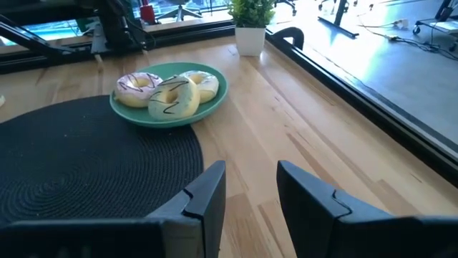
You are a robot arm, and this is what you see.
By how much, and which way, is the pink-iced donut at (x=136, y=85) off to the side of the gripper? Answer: Left 17.6 cm.
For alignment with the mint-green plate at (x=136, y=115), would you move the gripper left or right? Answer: Left.
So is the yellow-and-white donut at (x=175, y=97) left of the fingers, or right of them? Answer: Left.
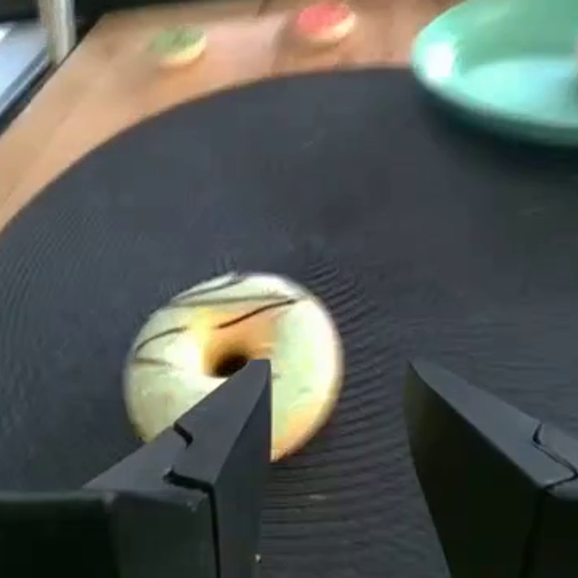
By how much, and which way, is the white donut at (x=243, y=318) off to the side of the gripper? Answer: Left 3.1 cm.
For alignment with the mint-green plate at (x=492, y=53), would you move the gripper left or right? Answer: Right.
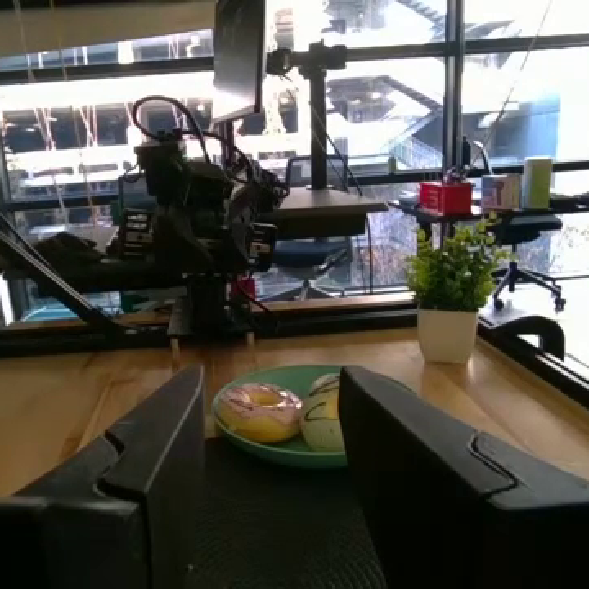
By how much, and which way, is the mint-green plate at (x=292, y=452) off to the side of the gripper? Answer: Right 4.0 cm.
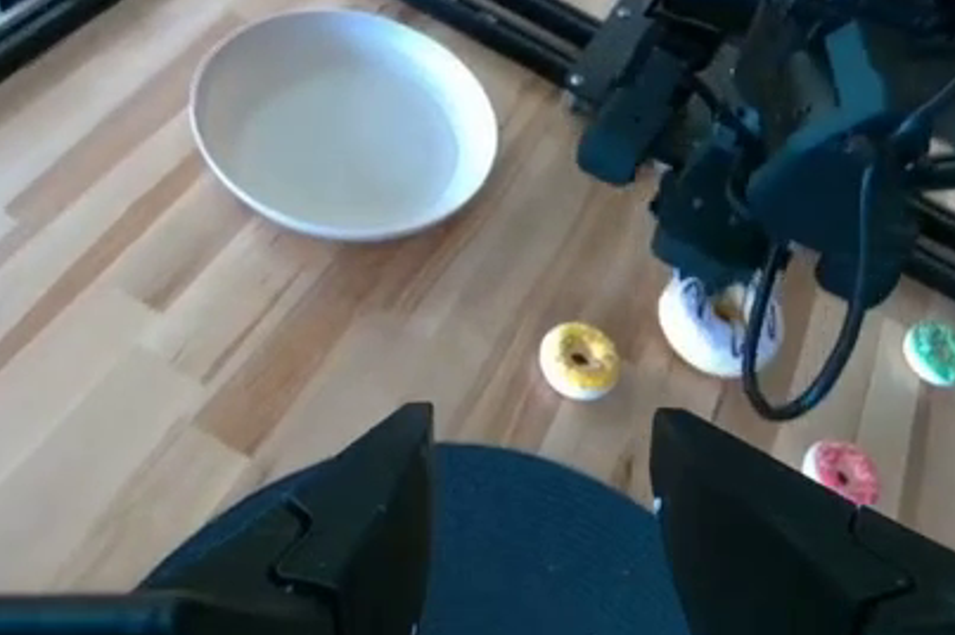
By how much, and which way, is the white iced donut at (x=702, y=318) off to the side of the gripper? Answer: Right 12.6 cm.
